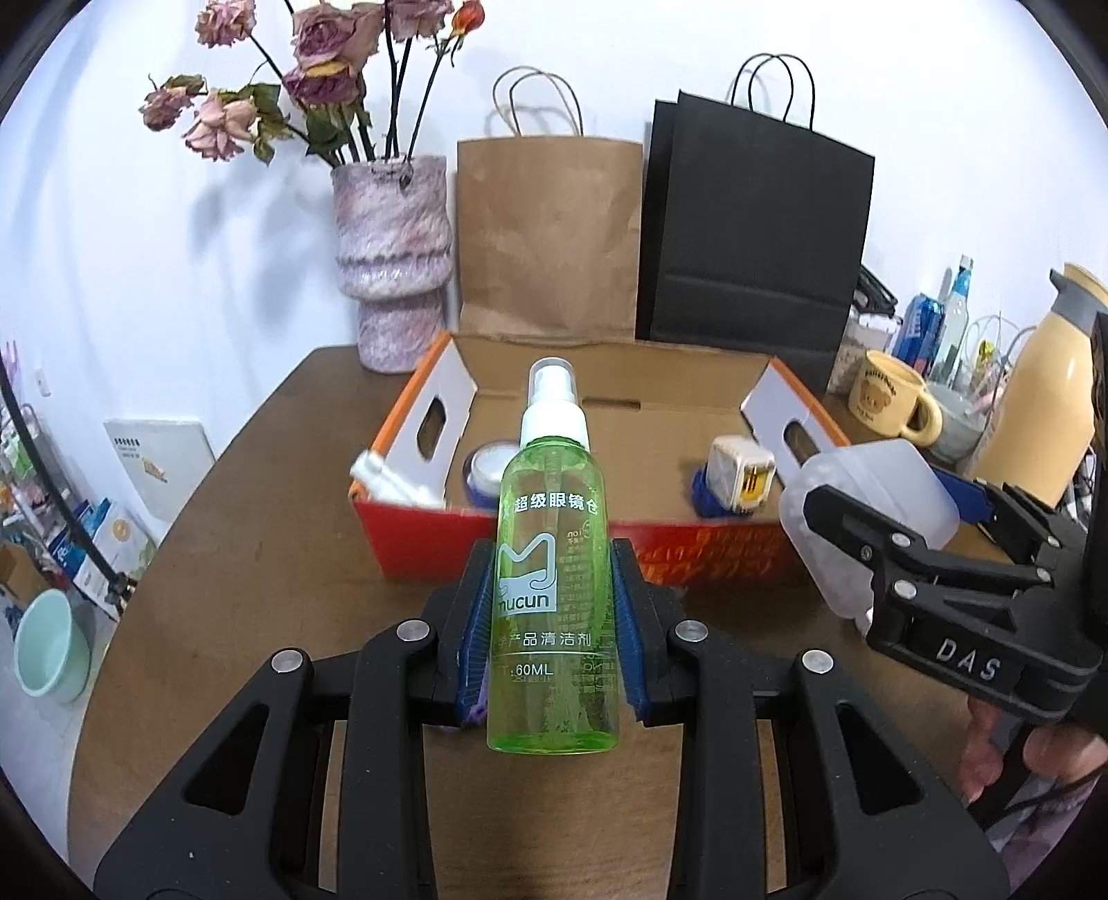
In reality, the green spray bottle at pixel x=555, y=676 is 2.8 cm wide.
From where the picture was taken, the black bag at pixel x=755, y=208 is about 35.2 cm away.
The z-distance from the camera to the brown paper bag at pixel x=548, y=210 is 40.3 cm.
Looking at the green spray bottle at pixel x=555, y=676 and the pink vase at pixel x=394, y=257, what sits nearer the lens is the green spray bottle.
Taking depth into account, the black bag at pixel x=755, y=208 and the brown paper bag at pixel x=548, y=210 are 21.7 cm apart.
